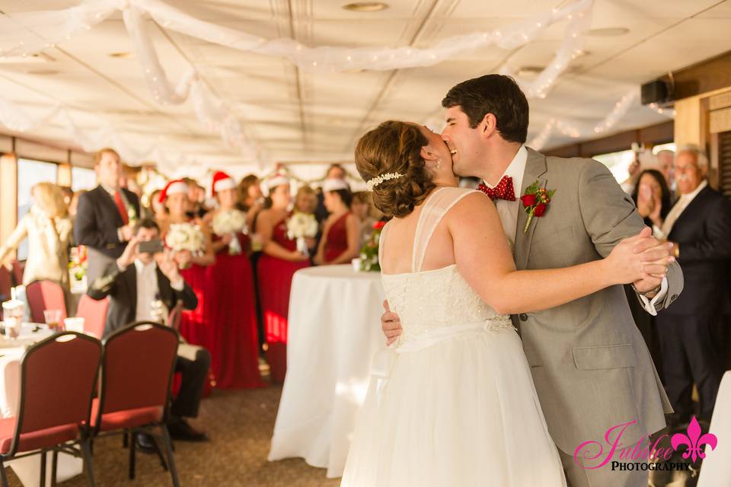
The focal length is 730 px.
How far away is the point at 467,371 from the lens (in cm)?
196

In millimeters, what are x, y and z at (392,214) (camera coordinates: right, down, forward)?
(77, -83, 2066)

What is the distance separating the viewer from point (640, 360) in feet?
6.57

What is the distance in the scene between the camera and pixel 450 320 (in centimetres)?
201

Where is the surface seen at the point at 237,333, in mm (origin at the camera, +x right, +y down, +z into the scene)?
(-1141, 802, 6469)

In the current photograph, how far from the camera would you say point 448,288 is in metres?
1.97

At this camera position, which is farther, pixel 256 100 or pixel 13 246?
pixel 256 100

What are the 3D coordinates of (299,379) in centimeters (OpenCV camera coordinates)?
(-39, 80, 429)

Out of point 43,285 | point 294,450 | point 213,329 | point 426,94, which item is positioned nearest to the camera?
point 294,450

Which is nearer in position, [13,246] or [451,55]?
[451,55]

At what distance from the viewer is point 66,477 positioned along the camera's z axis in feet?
13.4

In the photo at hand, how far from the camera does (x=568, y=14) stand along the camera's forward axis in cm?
479

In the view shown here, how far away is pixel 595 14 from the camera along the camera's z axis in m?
5.40

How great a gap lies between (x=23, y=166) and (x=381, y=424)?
45.1ft

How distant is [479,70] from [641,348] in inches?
237

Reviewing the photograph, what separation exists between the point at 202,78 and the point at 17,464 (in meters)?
5.29

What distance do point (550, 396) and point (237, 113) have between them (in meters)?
9.80

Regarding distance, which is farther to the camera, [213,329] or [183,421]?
[213,329]

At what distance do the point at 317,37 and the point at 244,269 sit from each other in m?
2.14

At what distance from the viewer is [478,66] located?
24.4 ft

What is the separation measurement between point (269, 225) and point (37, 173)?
10.1 m

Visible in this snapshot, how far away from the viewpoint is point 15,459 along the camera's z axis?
3695mm

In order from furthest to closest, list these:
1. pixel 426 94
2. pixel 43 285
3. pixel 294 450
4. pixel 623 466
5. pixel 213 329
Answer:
pixel 426 94, pixel 213 329, pixel 43 285, pixel 294 450, pixel 623 466
